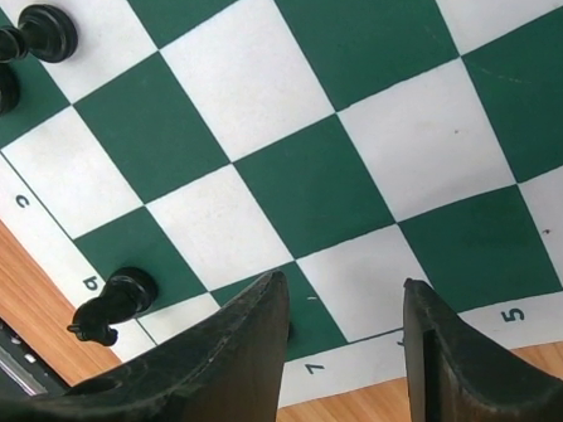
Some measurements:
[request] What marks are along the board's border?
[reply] The border has printed black letters and numbers, such as b, c, 5 and 7.
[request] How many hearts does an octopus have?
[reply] Three hearts
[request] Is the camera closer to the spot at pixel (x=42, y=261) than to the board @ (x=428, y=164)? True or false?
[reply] false
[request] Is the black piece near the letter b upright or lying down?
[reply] Standing upright
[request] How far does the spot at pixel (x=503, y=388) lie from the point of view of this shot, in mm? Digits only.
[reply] 68
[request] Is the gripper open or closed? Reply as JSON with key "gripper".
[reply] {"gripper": "open"}
